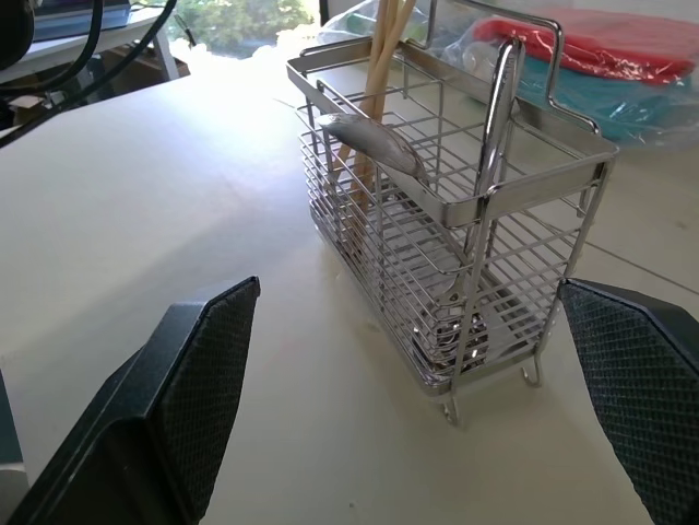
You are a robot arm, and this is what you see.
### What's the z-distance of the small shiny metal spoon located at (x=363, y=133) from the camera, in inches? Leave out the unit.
6.9

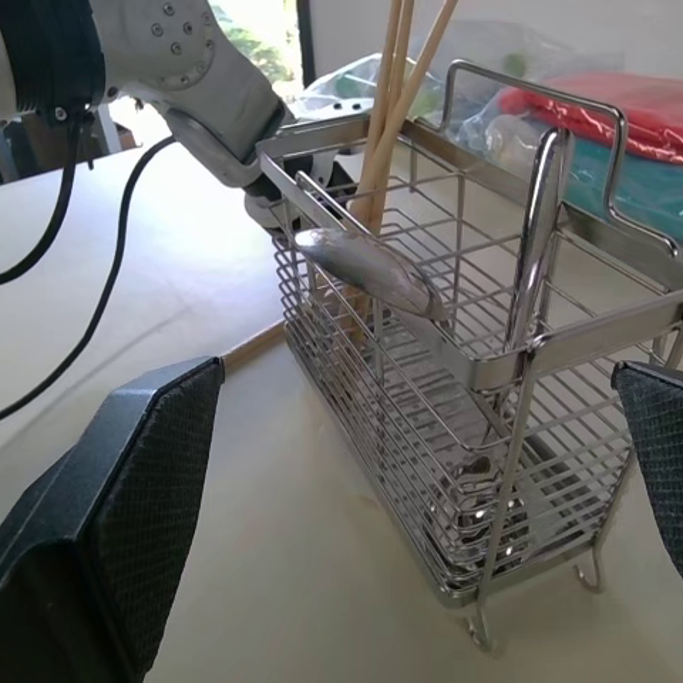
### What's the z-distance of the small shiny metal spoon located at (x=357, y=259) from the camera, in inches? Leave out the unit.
6.3

